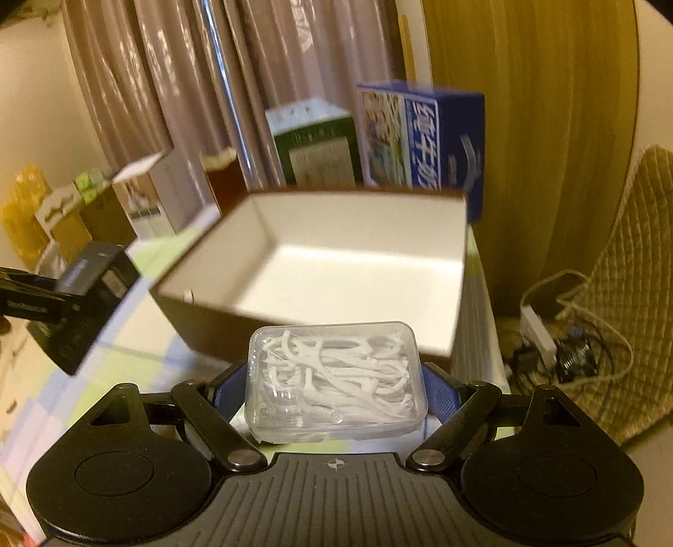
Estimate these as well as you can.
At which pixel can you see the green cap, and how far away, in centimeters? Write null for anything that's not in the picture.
null
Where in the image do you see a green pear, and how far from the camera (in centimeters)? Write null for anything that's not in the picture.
null
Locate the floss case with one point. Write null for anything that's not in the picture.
(337, 379)
